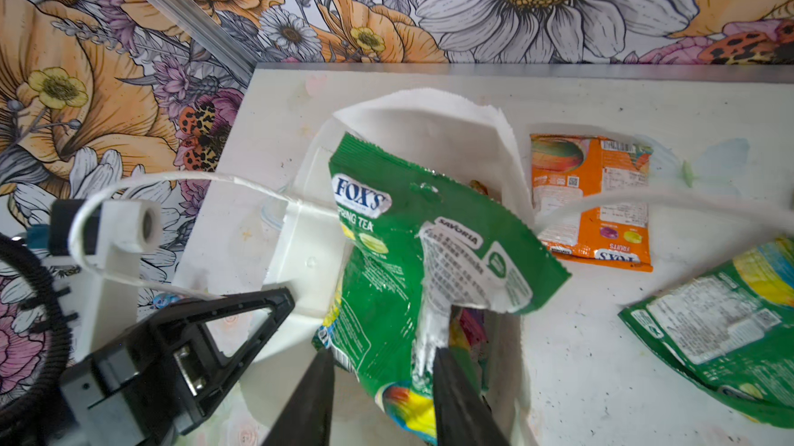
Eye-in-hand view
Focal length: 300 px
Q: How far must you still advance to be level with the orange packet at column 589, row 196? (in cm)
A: 24.3 cm or so.
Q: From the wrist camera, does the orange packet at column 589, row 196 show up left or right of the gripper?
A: My answer: right.
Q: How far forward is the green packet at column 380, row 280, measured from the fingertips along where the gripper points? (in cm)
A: Close to 8.6 cm.
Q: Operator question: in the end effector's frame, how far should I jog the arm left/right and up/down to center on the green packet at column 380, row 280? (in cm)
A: Shift 0.1 cm right and 4.5 cm down.
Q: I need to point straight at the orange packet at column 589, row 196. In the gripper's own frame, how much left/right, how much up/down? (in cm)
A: You'd move 24.2 cm right and 7.1 cm down.
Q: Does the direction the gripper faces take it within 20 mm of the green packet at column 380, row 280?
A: No.
